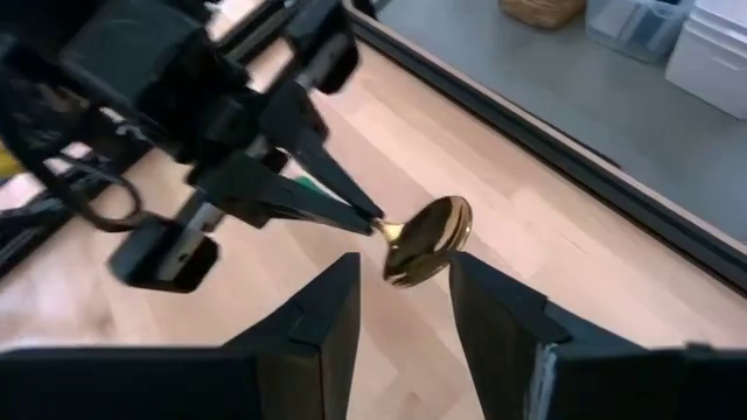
How far in front of the tool tip does the gold spoon at (424,239) sit along the gripper's pointing direction, ignoring sideways offset?
Answer: approx. 0.041 meters
Determine the left-right offset of the gold spoon at (424,239) from the fingertips.
Answer: 0.010 meters to the right
